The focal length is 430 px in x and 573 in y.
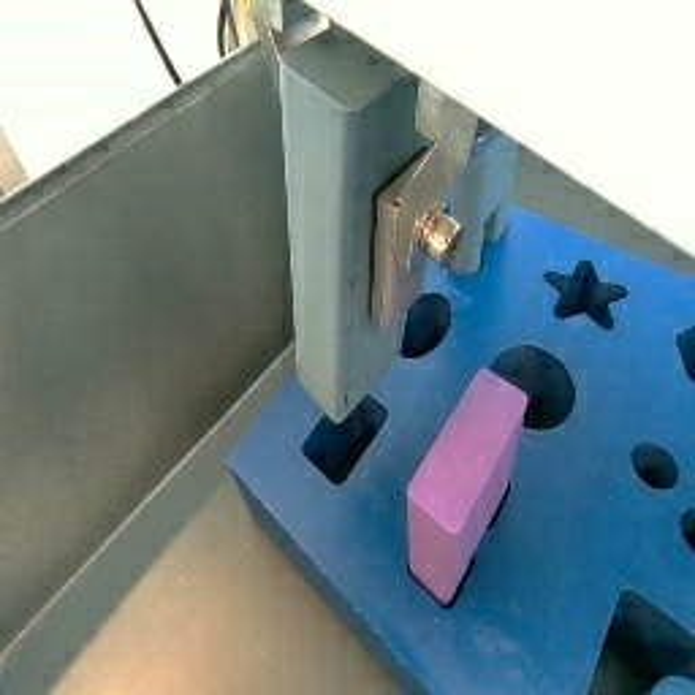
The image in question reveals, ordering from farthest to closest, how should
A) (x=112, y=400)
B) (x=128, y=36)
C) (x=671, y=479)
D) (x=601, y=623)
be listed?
1. (x=128, y=36)
2. (x=112, y=400)
3. (x=671, y=479)
4. (x=601, y=623)

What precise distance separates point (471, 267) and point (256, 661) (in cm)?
20.9

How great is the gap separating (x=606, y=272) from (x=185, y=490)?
0.283 m

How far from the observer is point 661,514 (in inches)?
7.03

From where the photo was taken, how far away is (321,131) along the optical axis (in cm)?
9.9

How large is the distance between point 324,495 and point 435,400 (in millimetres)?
69

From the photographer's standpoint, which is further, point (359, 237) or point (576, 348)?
point (576, 348)

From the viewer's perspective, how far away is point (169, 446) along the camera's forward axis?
0.919ft

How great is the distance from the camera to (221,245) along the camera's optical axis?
281 millimetres

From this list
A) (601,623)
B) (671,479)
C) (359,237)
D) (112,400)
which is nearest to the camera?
(359,237)

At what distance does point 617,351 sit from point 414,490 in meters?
0.150

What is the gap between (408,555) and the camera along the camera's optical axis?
176 millimetres

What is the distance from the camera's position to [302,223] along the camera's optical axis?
0.120 meters

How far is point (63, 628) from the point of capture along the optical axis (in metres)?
0.239

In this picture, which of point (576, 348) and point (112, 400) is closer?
point (576, 348)

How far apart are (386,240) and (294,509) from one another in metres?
0.124

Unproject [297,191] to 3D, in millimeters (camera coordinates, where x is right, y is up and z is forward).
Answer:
(-12, 32, 115)

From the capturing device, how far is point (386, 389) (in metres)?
0.232

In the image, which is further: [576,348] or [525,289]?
[525,289]

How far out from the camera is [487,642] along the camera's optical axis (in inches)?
6.44

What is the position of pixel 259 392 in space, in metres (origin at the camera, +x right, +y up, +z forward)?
(-0.058, -0.024, 0.309)

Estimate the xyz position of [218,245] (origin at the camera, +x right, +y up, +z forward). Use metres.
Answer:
(-0.080, 0.051, 0.279)

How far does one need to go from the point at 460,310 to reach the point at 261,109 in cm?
16.4
